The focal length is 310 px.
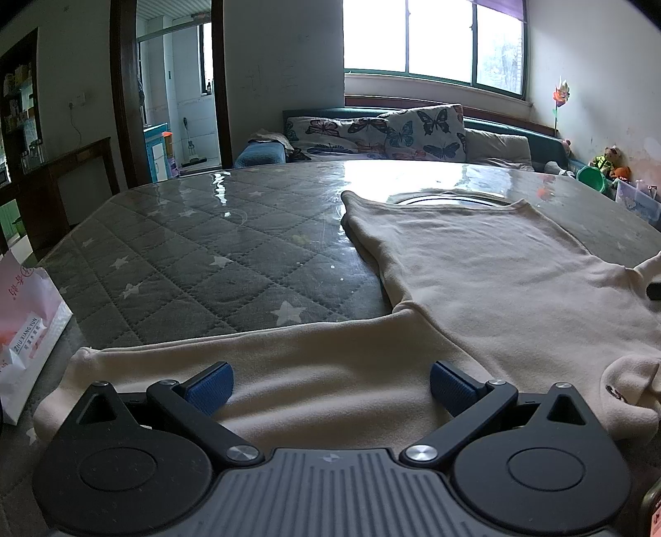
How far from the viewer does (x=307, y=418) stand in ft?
0.418

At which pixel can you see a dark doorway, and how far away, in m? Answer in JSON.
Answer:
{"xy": [174, 91], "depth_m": 3.039}

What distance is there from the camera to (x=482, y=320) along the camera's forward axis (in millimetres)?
181

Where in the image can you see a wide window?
(434, 41)

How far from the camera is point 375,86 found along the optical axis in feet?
6.996

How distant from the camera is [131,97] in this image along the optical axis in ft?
4.990

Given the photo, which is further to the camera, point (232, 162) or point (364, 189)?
point (232, 162)

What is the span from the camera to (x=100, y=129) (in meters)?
1.498

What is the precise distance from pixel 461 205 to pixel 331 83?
70.88 inches

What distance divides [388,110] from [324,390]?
2040 mm

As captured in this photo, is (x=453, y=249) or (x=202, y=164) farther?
(x=202, y=164)

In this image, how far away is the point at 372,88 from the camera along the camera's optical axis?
213.8cm

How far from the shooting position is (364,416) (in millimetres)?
128

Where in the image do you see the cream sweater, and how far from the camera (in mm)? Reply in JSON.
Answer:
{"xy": [496, 285], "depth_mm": 220}

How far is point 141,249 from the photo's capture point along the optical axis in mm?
277

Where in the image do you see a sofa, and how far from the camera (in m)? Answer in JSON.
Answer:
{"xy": [548, 148], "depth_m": 1.805}

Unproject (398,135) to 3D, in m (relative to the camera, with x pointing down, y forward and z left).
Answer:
(-0.938, 1.651, -0.400)

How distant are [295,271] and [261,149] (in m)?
1.248

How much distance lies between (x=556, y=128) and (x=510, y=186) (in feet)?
8.638

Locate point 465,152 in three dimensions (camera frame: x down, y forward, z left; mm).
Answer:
(-922, 1751, -892)

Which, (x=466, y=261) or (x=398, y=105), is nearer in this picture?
(x=466, y=261)
